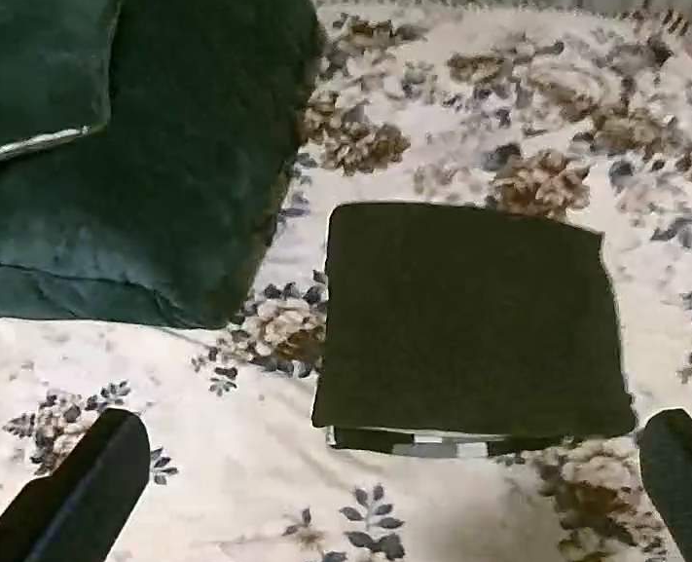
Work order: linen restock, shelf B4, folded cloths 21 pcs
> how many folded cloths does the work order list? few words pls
21 pcs
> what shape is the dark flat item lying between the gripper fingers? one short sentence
It's roughly rectangular, with slightly uneven edges.
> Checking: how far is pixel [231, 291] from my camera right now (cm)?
79.3
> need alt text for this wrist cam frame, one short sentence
A gripper faces a dark folded cloth on a floral cover, with plush green items at the upper left.
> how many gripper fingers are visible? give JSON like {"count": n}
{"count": 2}
